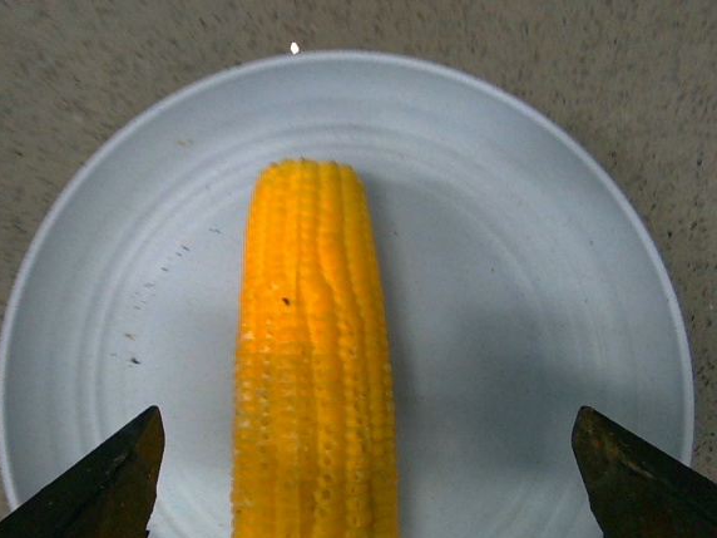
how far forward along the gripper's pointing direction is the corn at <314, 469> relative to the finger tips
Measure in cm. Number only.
1.6

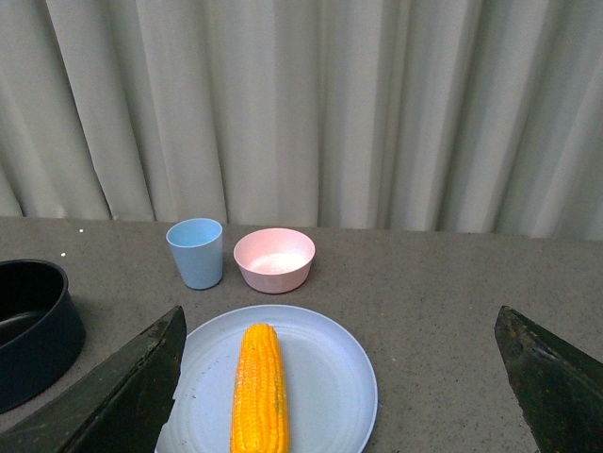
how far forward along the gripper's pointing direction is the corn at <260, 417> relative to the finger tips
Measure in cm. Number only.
12.1

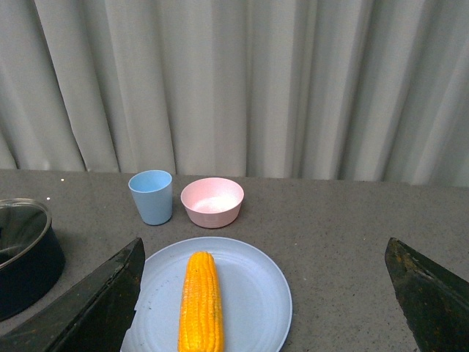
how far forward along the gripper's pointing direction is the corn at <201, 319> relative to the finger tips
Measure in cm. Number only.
12.8

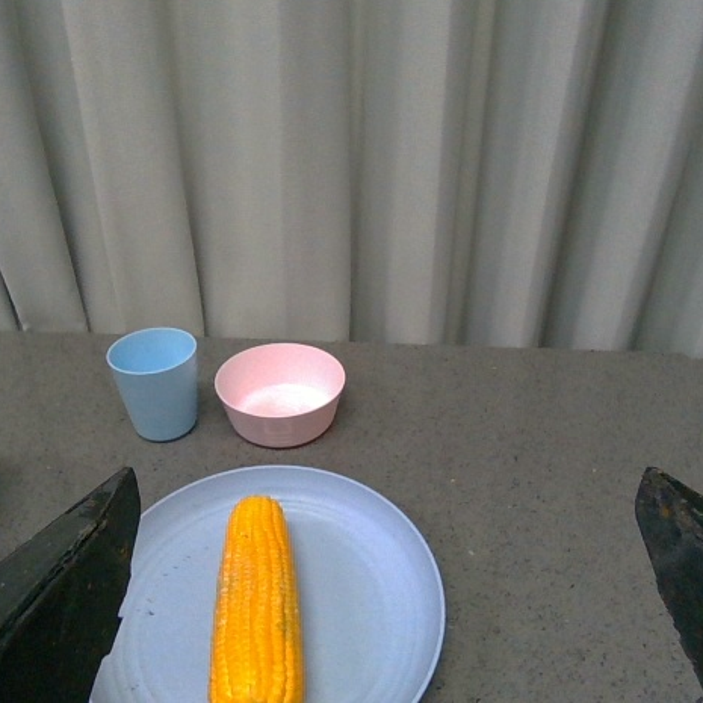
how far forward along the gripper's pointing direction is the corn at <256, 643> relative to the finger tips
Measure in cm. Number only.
12.3

